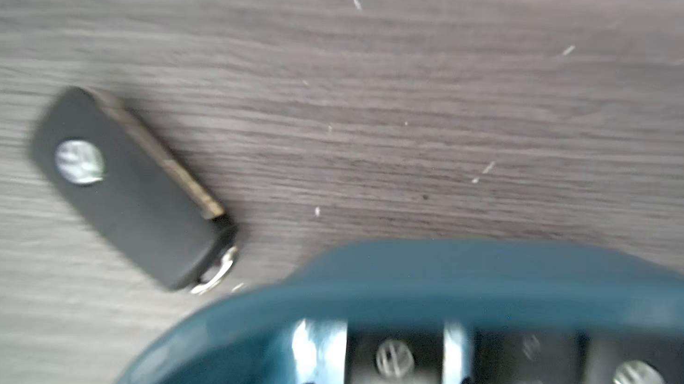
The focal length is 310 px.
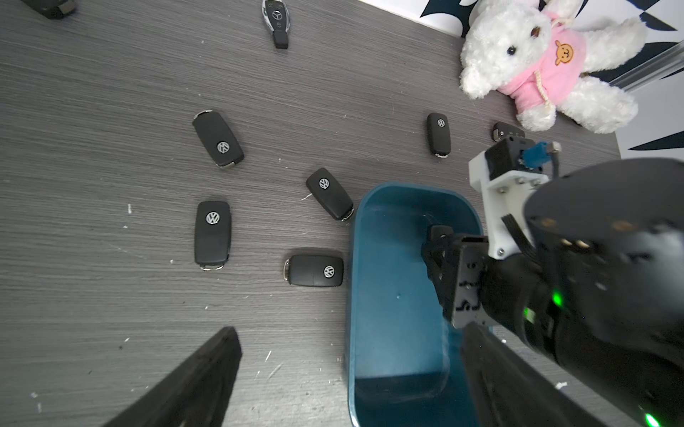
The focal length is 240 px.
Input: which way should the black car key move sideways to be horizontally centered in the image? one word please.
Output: right
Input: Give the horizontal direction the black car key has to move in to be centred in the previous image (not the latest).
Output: right
